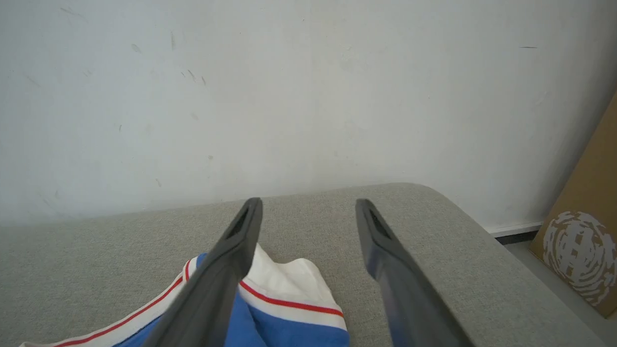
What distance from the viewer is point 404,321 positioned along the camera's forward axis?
0.062 m

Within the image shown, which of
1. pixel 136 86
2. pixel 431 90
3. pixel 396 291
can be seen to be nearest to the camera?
pixel 396 291

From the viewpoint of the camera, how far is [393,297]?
0.069 m

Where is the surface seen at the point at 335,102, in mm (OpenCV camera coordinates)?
(51, -138, 478)

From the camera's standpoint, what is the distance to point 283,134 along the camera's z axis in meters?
0.499

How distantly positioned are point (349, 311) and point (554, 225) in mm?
753

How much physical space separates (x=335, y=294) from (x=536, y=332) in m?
0.194

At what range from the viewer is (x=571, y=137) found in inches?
23.11

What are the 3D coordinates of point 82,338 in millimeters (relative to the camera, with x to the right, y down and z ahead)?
(-210, 154, 216)

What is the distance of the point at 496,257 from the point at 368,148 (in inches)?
11.90

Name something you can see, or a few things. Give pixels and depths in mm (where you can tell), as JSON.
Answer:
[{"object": "brown cardboard box", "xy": [594, 234]}, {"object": "garment", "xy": [292, 304], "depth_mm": 222}]

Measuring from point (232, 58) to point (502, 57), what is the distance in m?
0.517

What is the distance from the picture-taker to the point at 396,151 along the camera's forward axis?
0.547 metres

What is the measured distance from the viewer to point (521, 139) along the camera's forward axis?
0.572 meters

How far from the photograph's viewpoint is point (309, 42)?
16.57 inches

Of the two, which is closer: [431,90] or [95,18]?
[95,18]

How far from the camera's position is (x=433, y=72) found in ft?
1.539

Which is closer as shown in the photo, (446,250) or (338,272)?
(338,272)
